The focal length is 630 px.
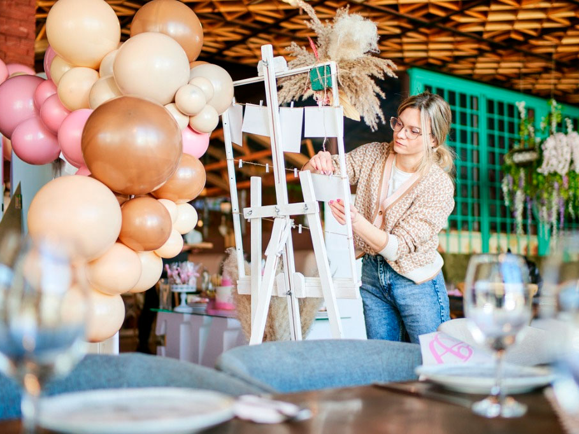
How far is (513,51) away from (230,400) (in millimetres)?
6312

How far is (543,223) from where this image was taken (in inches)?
286

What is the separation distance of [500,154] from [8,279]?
23.9ft

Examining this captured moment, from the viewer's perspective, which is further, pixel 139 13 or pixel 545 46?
pixel 545 46

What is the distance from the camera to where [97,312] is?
2094mm

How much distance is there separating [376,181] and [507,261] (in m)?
1.45

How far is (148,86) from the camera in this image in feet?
7.15

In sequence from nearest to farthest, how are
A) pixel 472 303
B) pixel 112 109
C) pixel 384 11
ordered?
pixel 472 303 → pixel 112 109 → pixel 384 11

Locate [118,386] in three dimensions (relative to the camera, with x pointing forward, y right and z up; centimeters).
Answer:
(101, -27, -27)

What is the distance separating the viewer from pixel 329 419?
30.4 inches

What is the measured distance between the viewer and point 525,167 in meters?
6.39

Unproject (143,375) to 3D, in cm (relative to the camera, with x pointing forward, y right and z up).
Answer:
(101, -23, -25)

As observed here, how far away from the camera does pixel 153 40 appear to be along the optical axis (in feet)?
7.19

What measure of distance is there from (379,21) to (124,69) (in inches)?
151

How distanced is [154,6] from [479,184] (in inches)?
215

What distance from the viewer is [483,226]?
7.20 metres

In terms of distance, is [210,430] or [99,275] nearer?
[210,430]

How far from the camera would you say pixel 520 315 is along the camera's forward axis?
0.84 metres

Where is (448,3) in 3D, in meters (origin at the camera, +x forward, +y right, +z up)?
(5.21, 1.32, 1.77)

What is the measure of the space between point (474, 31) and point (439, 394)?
18.2 feet

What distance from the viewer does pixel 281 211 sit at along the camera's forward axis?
2273 mm

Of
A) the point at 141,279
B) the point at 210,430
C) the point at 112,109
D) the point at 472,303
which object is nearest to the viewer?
the point at 210,430

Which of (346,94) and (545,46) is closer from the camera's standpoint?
(346,94)
